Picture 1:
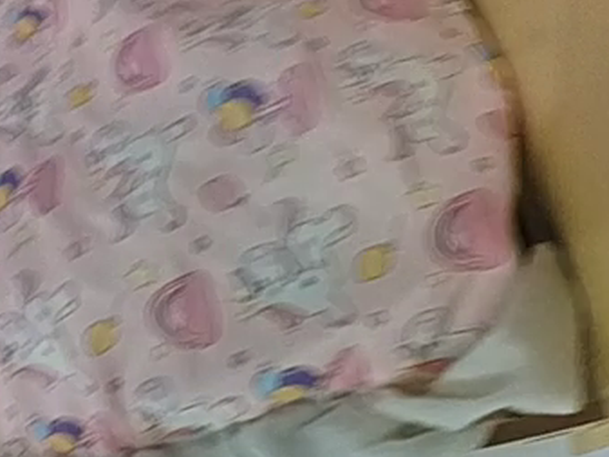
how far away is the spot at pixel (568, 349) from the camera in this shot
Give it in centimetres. 21.5 cm
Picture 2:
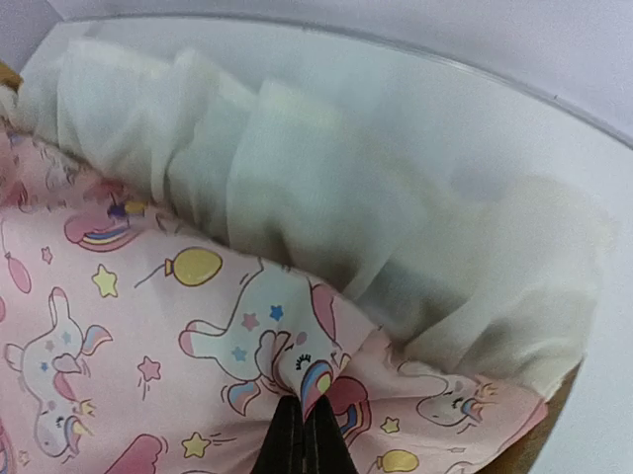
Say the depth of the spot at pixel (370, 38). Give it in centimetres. 29.1 cm
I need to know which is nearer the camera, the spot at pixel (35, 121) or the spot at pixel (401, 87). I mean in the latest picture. the spot at pixel (35, 121)
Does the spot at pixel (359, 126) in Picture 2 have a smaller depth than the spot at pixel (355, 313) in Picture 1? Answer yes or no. no
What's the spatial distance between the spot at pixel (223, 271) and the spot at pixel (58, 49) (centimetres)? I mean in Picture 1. 17.6 cm
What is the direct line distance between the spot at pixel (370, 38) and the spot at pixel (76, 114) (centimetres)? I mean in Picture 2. 26.7 cm
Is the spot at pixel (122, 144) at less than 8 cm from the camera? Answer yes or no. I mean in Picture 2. no
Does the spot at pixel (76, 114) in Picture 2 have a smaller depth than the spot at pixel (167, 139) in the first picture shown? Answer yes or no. yes
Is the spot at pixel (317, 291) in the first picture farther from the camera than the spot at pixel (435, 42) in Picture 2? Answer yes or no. no
